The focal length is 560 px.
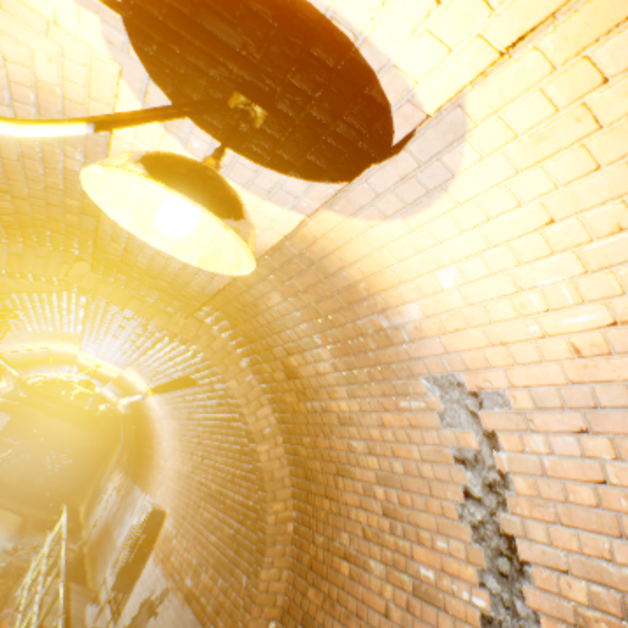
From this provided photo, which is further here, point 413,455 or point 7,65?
point 413,455

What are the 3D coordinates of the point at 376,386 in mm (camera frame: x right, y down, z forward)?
(374, 399, 3210)

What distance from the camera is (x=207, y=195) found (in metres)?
1.40

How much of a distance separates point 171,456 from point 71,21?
10631mm

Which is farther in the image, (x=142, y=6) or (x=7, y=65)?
(x=7, y=65)

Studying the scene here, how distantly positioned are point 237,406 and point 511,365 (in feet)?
11.4

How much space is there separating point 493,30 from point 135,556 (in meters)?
10.8

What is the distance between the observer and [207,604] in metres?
6.71

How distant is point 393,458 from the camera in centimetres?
332

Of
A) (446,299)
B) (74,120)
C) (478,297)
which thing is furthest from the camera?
(446,299)

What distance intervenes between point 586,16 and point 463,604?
267cm

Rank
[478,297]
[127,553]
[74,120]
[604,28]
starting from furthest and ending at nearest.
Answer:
[127,553], [478,297], [74,120], [604,28]

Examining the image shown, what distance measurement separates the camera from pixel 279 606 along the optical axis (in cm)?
499

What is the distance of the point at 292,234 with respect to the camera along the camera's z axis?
9.14ft

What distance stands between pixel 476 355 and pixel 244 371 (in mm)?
3156

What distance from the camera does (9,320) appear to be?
7.70 metres

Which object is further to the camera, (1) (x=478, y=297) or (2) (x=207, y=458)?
(2) (x=207, y=458)

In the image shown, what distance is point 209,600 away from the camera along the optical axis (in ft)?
22.0

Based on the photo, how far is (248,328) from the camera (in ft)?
14.7

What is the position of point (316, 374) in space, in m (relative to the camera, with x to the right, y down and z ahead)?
(0.05, 0.39, 3.91)

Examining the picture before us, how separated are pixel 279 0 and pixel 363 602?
3568 millimetres

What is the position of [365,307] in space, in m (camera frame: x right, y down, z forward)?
(0.28, -0.04, 2.82)

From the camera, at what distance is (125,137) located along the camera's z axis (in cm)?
237
